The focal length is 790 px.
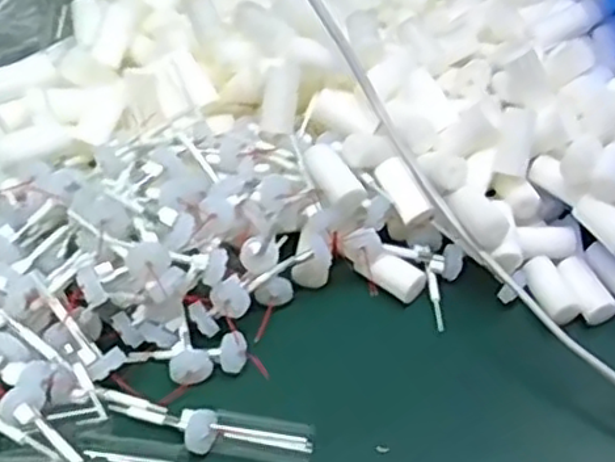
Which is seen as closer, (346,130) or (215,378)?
(215,378)

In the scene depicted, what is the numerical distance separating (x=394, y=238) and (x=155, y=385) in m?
0.165

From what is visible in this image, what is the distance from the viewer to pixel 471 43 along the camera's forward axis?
1.763 ft

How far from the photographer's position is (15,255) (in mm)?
435

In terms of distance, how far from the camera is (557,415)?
408 millimetres

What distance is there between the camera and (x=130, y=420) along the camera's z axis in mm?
410

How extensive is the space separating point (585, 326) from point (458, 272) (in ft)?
0.267

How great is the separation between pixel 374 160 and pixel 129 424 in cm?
20.1

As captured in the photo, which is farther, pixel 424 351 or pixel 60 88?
pixel 60 88

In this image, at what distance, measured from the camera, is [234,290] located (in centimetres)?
43.1

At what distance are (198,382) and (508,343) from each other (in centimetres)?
17.2

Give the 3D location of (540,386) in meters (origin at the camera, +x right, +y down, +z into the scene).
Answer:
(0.129, 0.086, 0.420)

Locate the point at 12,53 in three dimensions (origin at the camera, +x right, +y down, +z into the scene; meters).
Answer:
(-0.200, -0.122, 0.588)

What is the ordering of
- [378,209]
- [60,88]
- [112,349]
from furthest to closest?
[60,88] > [378,209] > [112,349]

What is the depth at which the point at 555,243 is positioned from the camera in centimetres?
46.1

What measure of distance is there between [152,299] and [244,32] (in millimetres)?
193

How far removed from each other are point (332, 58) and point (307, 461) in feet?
0.780

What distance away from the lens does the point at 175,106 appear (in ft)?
1.741

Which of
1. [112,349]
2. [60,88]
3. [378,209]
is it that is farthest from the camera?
[60,88]

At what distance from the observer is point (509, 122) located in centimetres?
47.3

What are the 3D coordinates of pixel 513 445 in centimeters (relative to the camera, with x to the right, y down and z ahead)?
(10.9, 11.3, 40.2)

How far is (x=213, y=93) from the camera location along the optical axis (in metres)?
0.532

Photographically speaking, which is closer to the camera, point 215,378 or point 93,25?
point 215,378
